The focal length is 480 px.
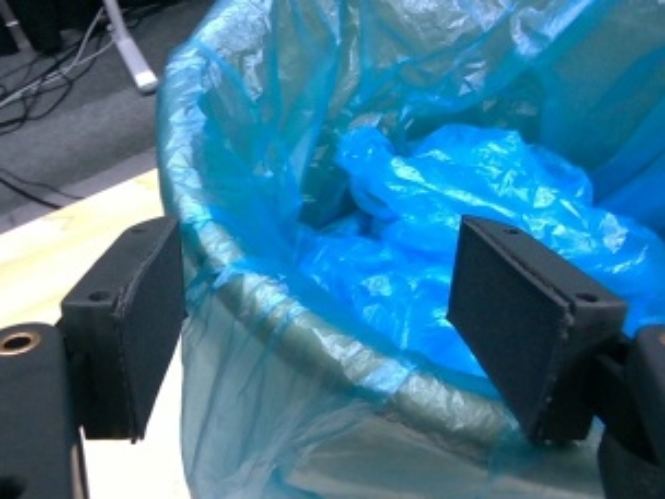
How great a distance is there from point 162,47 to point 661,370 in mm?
1937

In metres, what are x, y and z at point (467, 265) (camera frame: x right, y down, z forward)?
(0.028, 0.003, 0.104)

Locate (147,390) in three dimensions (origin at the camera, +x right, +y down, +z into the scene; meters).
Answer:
(-0.032, 0.024, 0.078)

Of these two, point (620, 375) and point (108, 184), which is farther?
point (108, 184)

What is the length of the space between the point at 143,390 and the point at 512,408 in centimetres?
6.4

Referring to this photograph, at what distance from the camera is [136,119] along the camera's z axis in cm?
146.6

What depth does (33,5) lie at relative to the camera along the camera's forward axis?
5.118 ft

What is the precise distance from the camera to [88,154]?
4.494 ft

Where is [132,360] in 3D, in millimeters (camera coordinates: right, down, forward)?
(-32, 18, 72)

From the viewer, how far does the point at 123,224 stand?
362 mm

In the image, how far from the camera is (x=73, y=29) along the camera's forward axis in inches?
69.01

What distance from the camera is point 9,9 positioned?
1607 millimetres

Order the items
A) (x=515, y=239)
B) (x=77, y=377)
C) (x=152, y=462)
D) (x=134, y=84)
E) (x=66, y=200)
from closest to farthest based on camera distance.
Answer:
(x=77, y=377) < (x=515, y=239) < (x=152, y=462) < (x=66, y=200) < (x=134, y=84)

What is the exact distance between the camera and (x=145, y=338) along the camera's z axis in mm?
78

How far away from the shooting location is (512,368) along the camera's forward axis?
87mm

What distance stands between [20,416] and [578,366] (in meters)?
0.078

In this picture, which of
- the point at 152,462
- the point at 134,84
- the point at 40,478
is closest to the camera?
the point at 40,478

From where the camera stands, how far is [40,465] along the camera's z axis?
46 millimetres

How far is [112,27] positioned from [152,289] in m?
1.946

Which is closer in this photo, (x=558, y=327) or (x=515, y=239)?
(x=558, y=327)

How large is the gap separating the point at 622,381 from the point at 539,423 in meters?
0.015

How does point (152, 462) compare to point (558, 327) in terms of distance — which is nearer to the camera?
point (558, 327)
